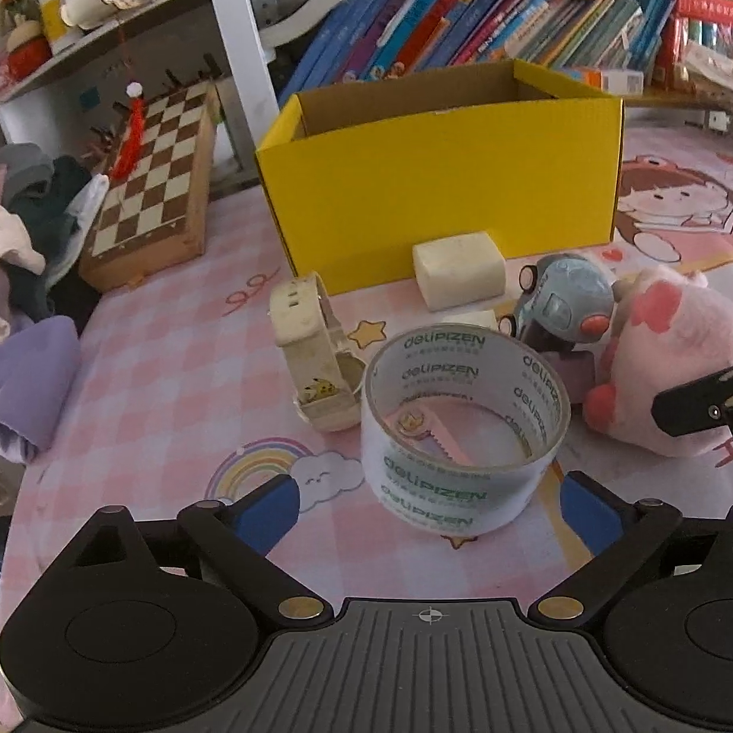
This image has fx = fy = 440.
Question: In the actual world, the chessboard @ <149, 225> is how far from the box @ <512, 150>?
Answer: 0.345 m

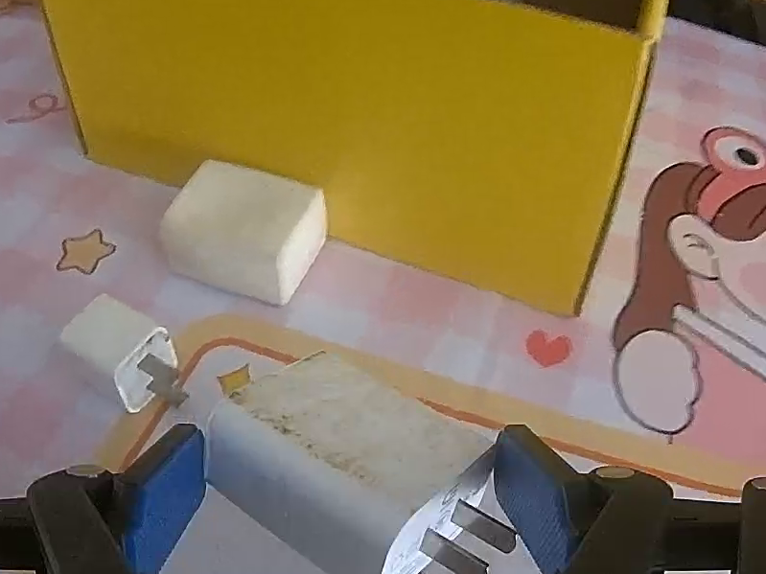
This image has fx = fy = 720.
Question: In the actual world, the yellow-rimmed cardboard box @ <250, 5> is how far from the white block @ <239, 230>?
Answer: 0.080 m

